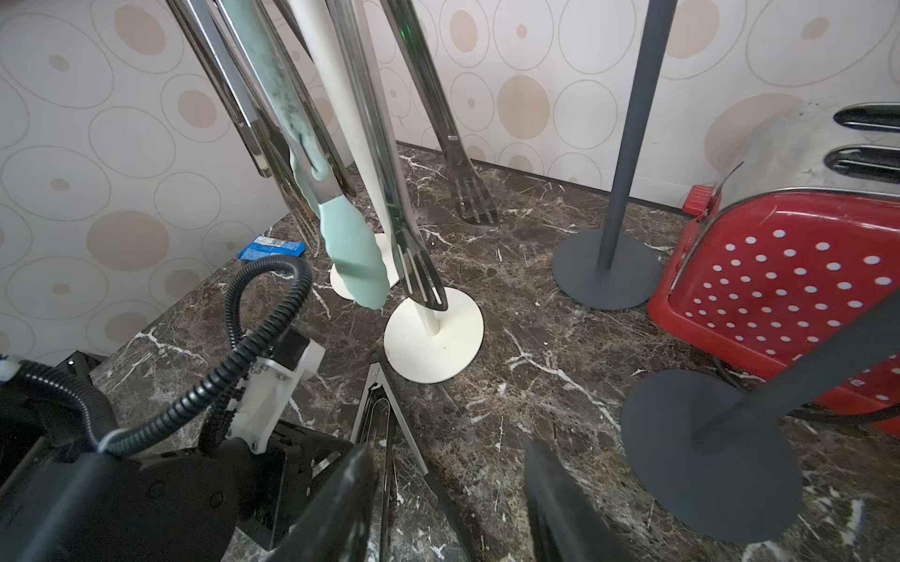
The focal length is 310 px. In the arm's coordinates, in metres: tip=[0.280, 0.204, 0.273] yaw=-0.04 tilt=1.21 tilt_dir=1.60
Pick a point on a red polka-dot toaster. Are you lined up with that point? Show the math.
Red polka-dot toaster: pixel (785, 256)
Going straight down, the gripper lands at: (503, 542)
Error right in the image ≈ 0.241 m
Error up in the image ≈ 0.150 m
Image right, in the arm's axes = (cos(yaw), sin(yaw)) = (cos(-0.04), sin(-0.04)) = (0.999, -0.040)
Image up, in the arm's axes = (-sin(yaw), cos(yaw)) = (0.040, 0.999)
Move = error right * image right + error up * image up = 0.241 * (0.999, -0.040) + 0.150 * (0.040, 0.999) = (0.247, 0.140) m
Goal = tip + move = (0.280, 0.204) + (0.247, 0.140) = (0.527, 0.344) m
Length of the move = sqrt(0.247^2 + 0.140^2) = 0.284 m
Lined up (within 0.02 m)? 0.284 >= 0.02, so no
